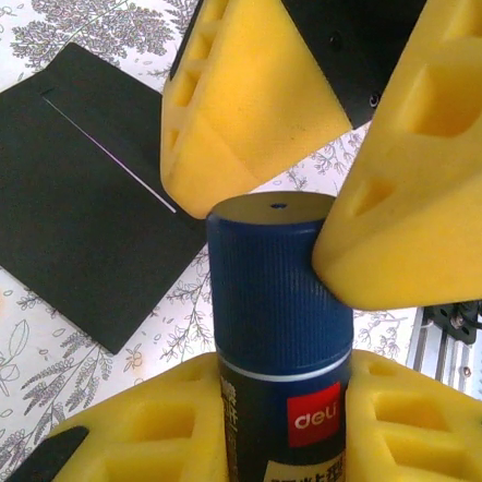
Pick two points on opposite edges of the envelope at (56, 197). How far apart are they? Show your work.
Real size ≈ 16.5 cm
Endpoints: (2, 266), (146, 85)
Size in the image = √((146 − 2)² + (266 − 85)²) = 231 px
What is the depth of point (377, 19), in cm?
12.4
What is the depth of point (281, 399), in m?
0.068
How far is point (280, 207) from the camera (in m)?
0.074
